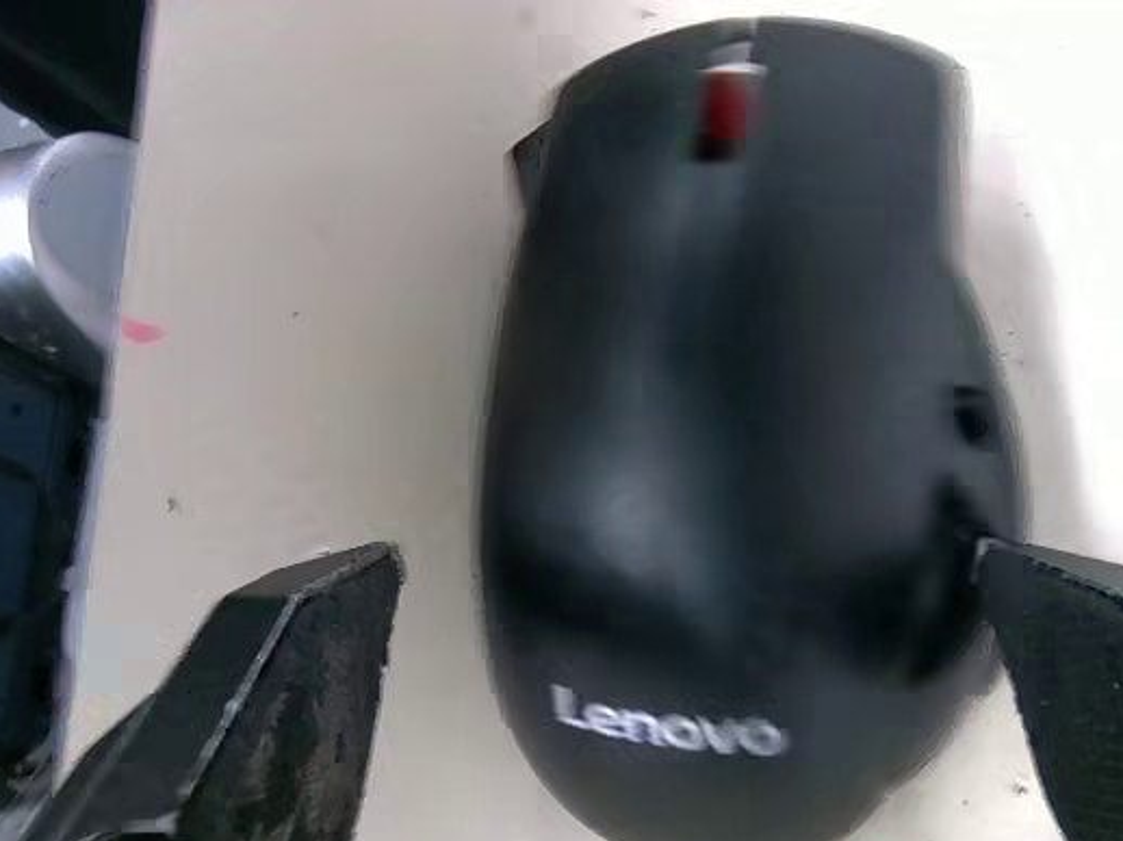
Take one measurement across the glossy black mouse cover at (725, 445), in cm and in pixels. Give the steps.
Physical size ≈ 6.8 cm
Edge pixels: (484, 445), (1013, 445)
Size in the image = 1013 − 484 = 529 px
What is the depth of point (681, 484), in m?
0.095
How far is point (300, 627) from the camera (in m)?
0.071
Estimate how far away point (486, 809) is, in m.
0.122
